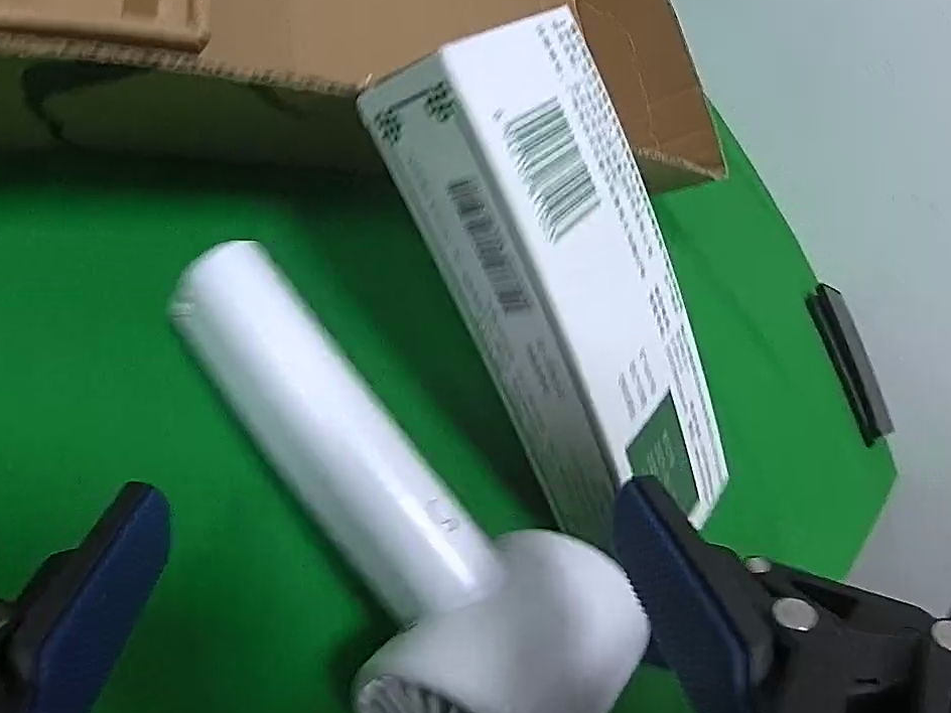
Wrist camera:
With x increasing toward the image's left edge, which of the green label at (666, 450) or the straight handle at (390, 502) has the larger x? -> the straight handle
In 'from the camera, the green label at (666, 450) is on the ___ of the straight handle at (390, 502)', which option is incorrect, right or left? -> left
